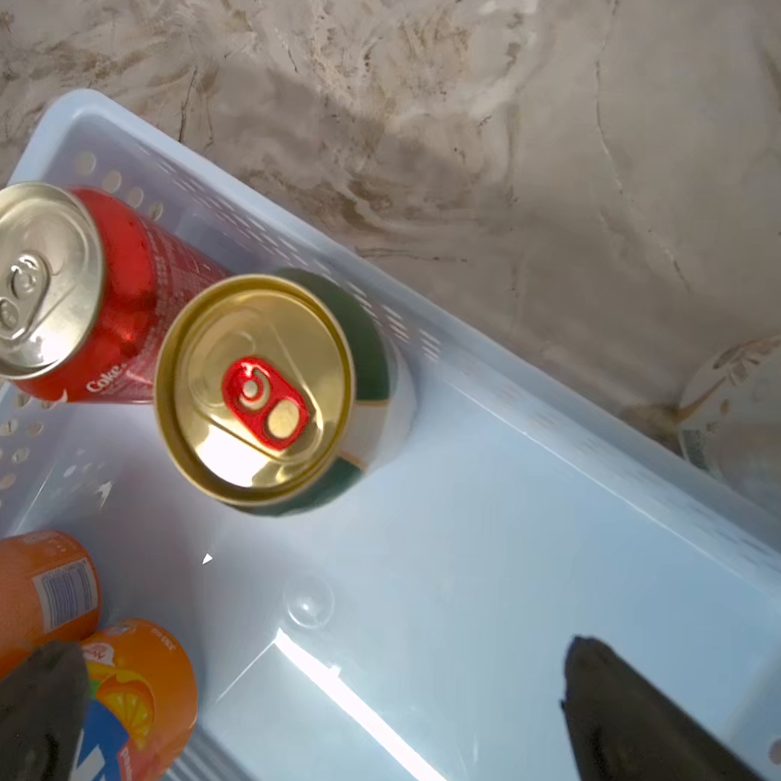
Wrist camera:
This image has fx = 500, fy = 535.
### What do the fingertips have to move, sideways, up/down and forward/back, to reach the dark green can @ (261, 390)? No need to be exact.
left by 2 cm, up by 3 cm and forward by 5 cm

